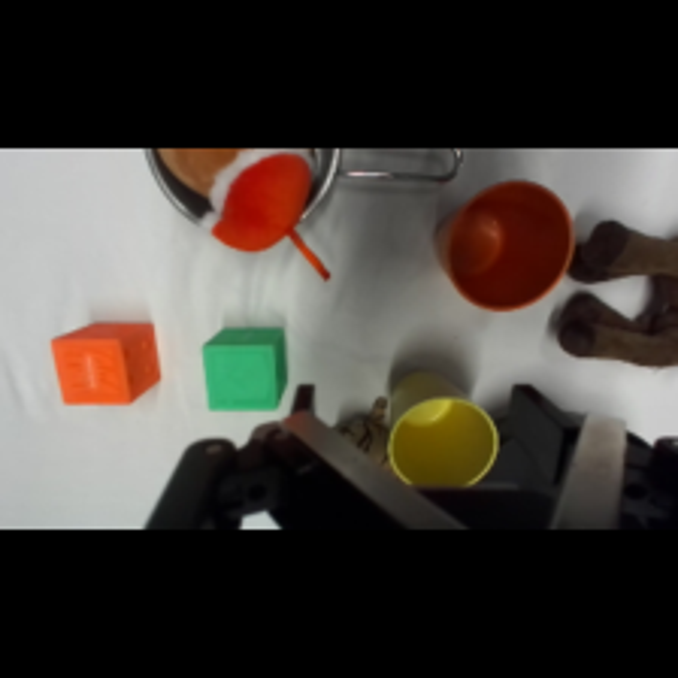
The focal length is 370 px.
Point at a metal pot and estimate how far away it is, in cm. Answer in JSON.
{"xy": [186, 204], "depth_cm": 26.6}
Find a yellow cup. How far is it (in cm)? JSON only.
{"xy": [443, 446], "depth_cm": 32.4}
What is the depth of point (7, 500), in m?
0.394
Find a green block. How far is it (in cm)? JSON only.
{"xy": [243, 367], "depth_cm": 29.5}
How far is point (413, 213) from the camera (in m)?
0.305
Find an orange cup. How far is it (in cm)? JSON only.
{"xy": [506, 243], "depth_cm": 30.2}
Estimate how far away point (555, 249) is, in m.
0.251
